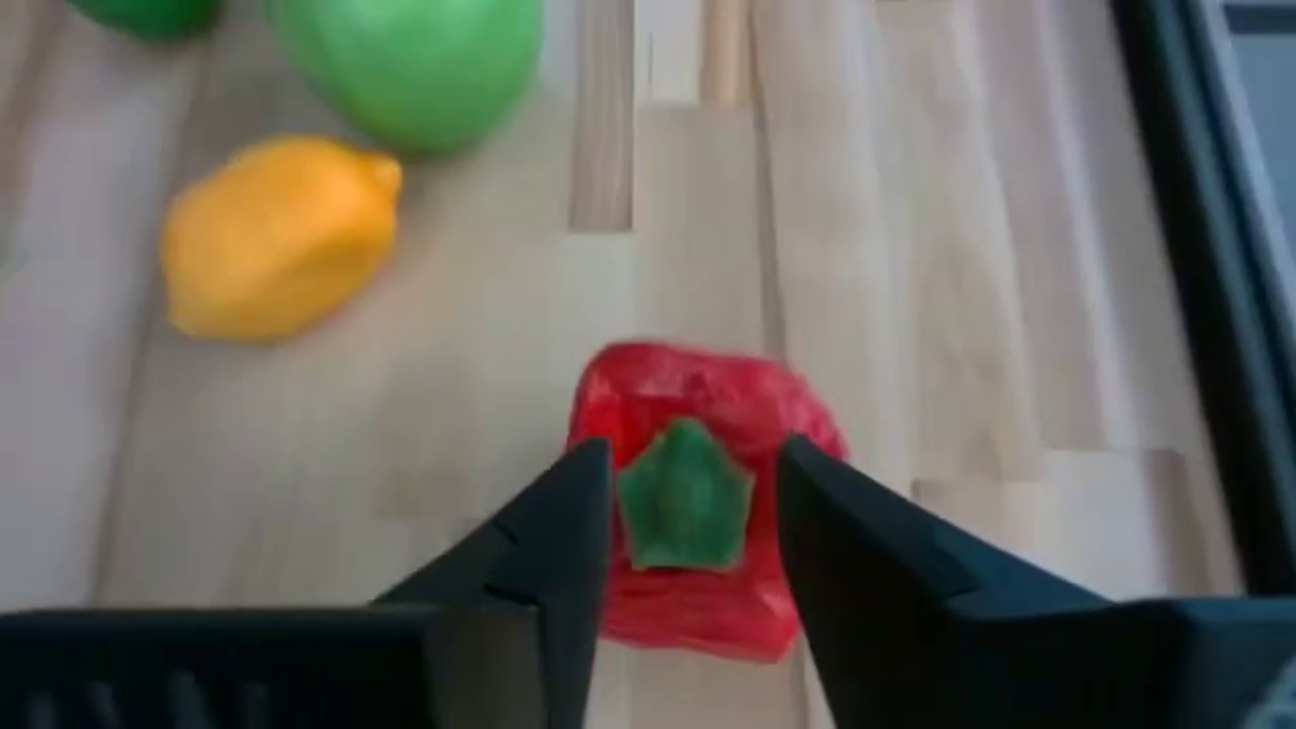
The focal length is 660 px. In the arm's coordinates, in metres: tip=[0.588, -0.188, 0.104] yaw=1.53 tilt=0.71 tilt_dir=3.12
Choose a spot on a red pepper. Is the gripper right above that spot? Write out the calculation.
Red pepper: at (699, 612)
Going straight down, the gripper lands at: (704, 483)
Error right in the picture ≈ 0.000 m
Error up in the picture ≈ -0.021 m
Picture right, in the arm's axes = (cos(yaw), sin(yaw)) = (cos(1.53), sin(1.53)) = (0.041, 0.999)
Picture up, in the arm's axes = (-sin(yaw), cos(yaw)) = (-0.999, 0.041)
Move = error right * picture right + error up * picture up = 0.000 * (0.041, 0.999) + (-0.021) * (-0.999, 0.041) = (0.021, -0.001) m
New position = tip + move = (0.588, -0.188) + (0.021, -0.001) = (0.609, -0.189) m
Length of the move = sqrt(0.021^2 + (-0.001)^2) = 0.021 m
Lined up (within 0.02 m)? 0.021 >= 0.02, so no
